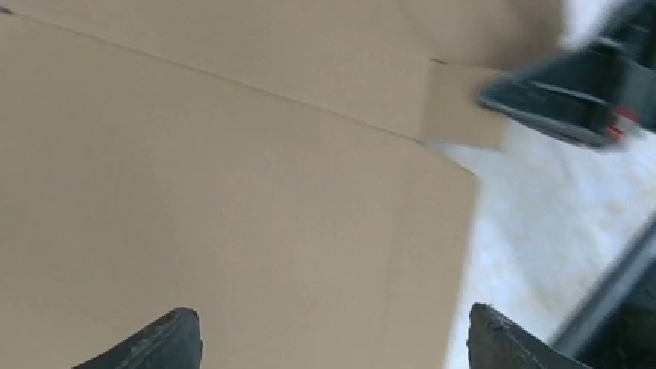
> Say whether the arm needs to shift left or right to align with the cardboard near [190, 104].
A) right
B) left
B)
> Would the hand remain short of the cardboard near [190, 104] following a 400 millimeters forward move along its axis?
A) No
B) Yes
A)
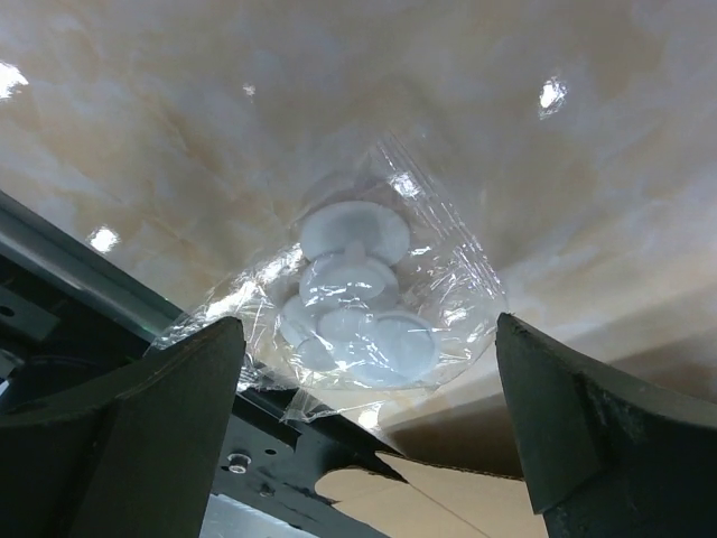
> Say whether the arm needs to shift left or right to align with the cardboard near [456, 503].
A) right
B) left
A)
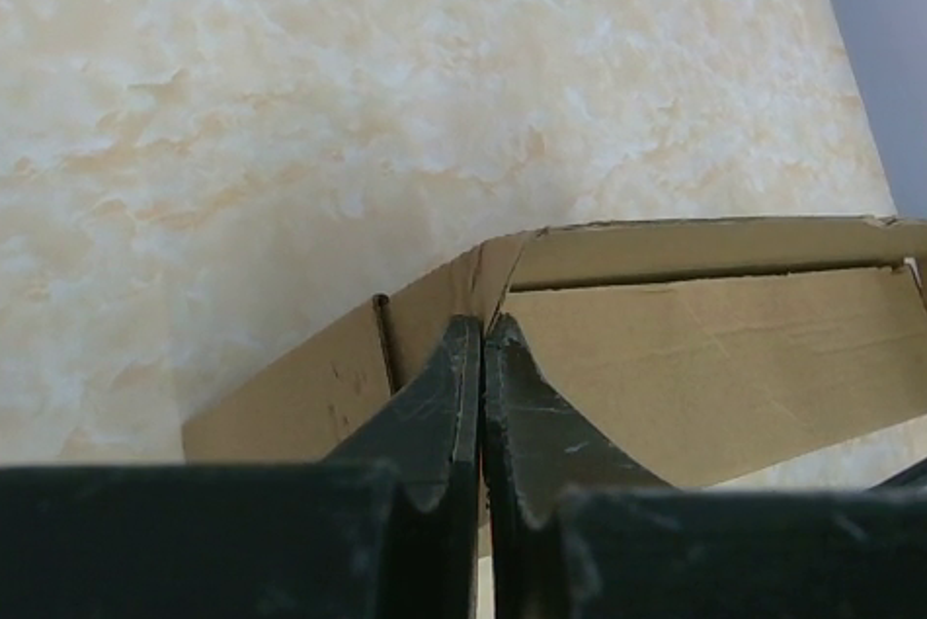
> Say whether the arm needs to shift left or right to align with the box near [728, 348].
A) left
B) right
B)
